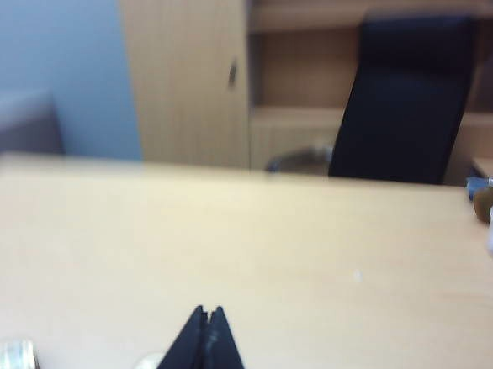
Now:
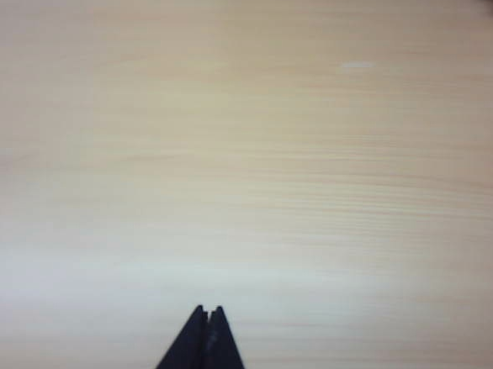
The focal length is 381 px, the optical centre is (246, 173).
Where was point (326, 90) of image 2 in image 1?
[330, 299]
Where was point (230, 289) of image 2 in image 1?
out of view
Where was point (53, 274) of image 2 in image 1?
out of view
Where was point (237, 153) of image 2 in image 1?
[260, 364]
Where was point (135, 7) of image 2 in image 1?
[187, 197]
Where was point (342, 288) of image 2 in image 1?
out of view
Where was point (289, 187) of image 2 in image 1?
out of view
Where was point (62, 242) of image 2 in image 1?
out of view
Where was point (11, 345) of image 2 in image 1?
out of view
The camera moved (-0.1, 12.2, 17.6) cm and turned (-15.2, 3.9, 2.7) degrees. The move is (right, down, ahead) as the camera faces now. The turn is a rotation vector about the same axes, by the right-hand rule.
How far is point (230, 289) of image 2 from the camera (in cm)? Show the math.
Match in image 1: out of view, so can't triangulate
Depth ≈ 24.0 cm
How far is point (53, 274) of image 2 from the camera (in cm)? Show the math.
Match in image 1: out of view, so can't triangulate
Depth ≈ 24.8 cm
